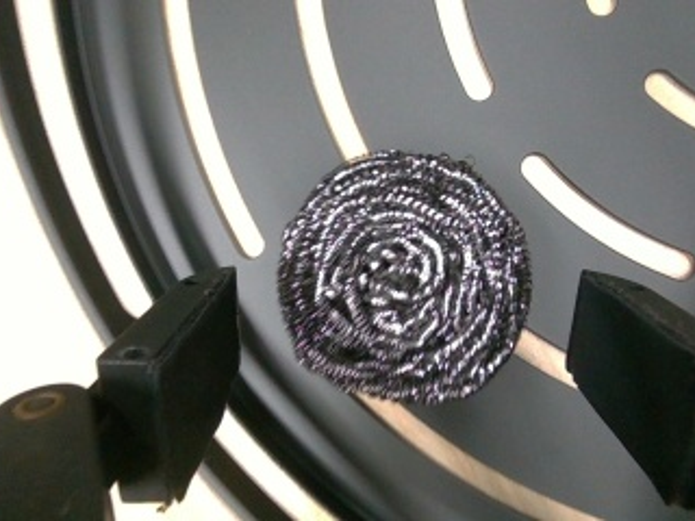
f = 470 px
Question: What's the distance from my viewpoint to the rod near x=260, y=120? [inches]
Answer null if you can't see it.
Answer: null

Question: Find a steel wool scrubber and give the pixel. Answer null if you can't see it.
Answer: x=402, y=274

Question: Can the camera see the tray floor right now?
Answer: Yes

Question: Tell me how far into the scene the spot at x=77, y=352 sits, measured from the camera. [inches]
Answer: 6.0 inches

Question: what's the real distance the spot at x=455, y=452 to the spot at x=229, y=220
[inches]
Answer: 3.9 inches

